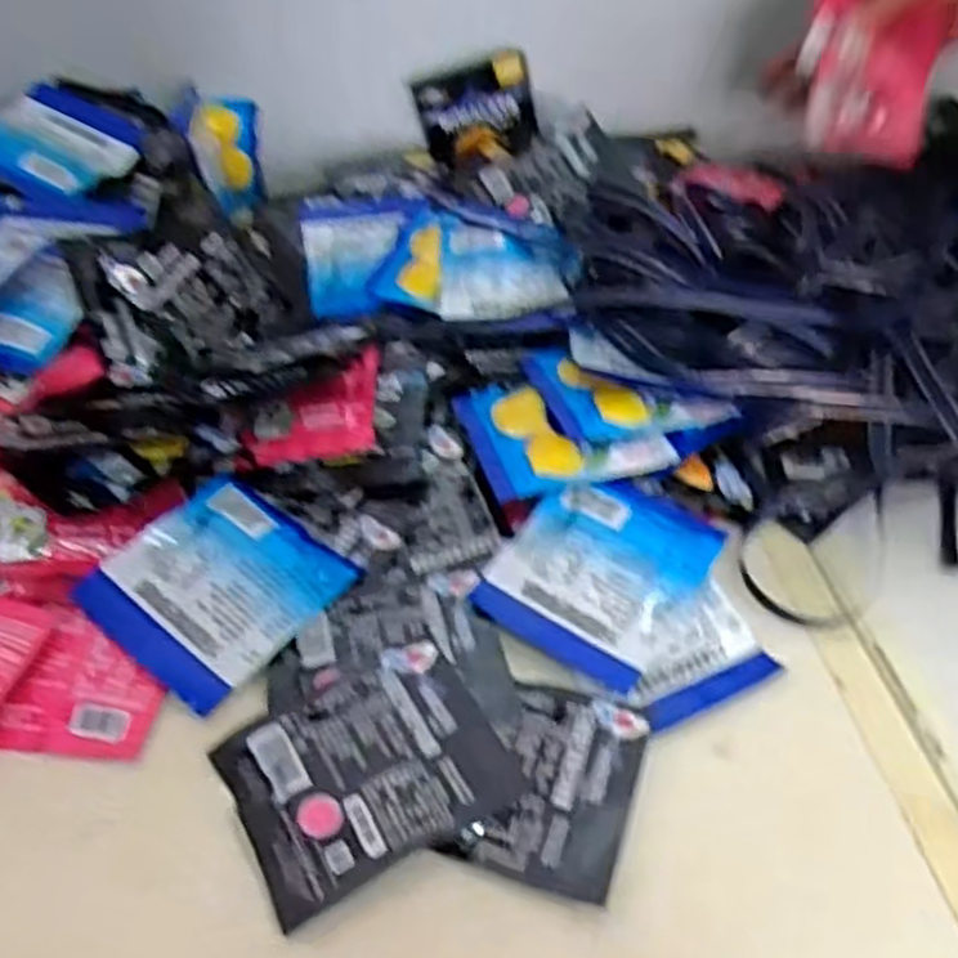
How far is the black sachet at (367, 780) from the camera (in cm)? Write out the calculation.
Endpoints: (248, 839), (479, 705)
True size ~ 10.8 cm
Size in the image = sqrt((479 - 248)**2 + (839 - 705)**2) = 267 px
Focal length ~ 930 px
Depth = focal length * true size / size in the image = 930 * 10.8 / 267 = 37.6 cm
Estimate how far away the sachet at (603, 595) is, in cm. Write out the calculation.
Endpoints: (533, 510), (693, 602)
True size ~ 8.9 cm
Size in the image = sqrt((693 - 533)**2 + (602 - 510)**2) = 185 px
Depth = focal length * true size / size in the image = 930 * 8.9 / 185 = 44.7 cm
